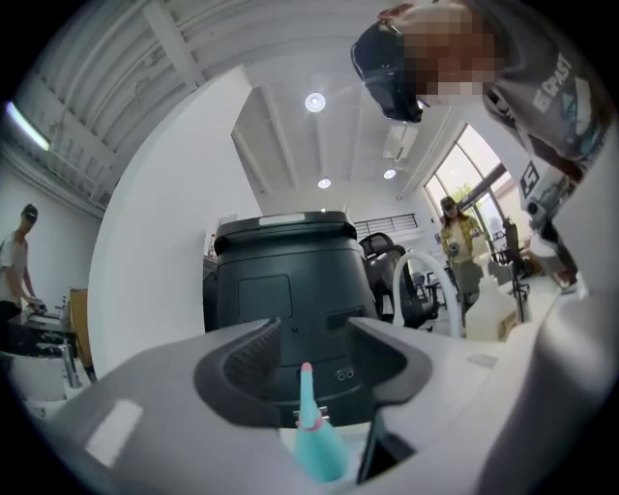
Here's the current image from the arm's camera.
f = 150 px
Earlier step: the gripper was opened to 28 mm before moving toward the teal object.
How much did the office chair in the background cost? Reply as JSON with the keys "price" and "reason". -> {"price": null, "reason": "The photo does not show what the chair cost."}
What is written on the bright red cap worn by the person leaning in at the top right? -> The cap is dark, not red.
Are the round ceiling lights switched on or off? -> The round ceiling lights are switched on.
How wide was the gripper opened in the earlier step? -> 28 mm
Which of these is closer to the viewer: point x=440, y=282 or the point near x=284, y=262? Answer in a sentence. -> The nearer to the camera, of point x=440, y=282 and the point near x=284, y=262, is point x=440, y=282.
